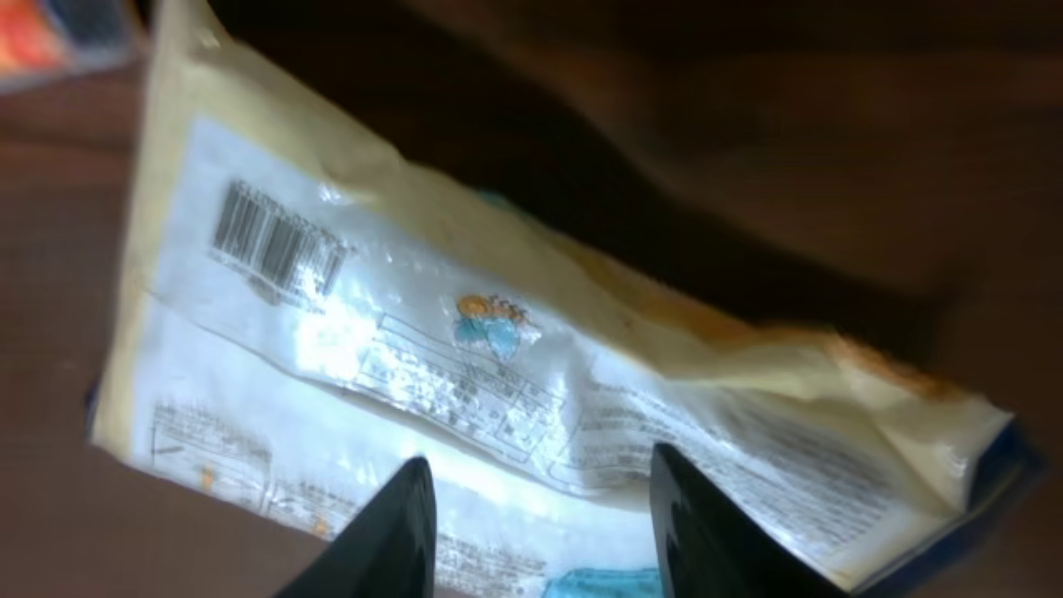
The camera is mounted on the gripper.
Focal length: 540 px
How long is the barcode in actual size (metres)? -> 0.031
